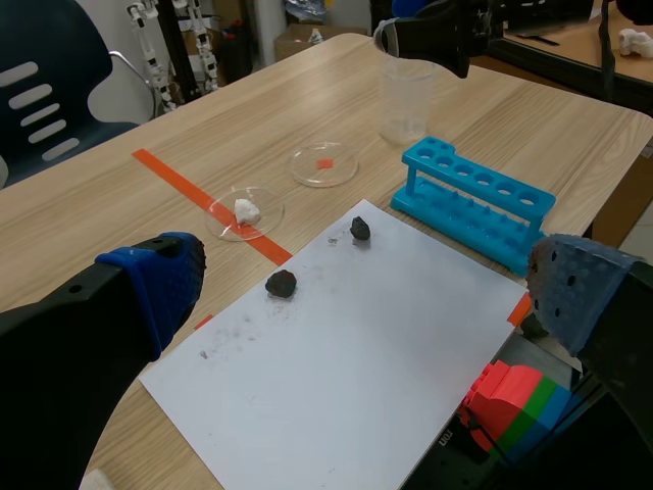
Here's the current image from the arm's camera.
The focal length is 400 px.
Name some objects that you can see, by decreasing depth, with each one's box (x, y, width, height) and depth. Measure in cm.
cardboard box: [274, 24, 93, 37], 218.1 cm
dark blue plastic chair: [0, 0, 138, 186], 101.5 cm
clear petri dish: [290, 142, 68, 46], 53.3 cm
clear plastic beaker: [380, 57, 56, 86], 49.8 cm
clear petri dish: [204, 187, 81, 55], 47.0 cm
white rock: [234, 199, 26, 26], 45.8 cm
blue test tube rack: [391, 137, 164, 140], 43.4 cm
black rock: [350, 216, 20, 25], 42.6 cm
black rock: [265, 270, 32, 28], 38.4 cm
white paper sheet: [141, 201, 383, 289], 32.7 cm
colorful toy block: [461, 361, 82, 90], 27.4 cm

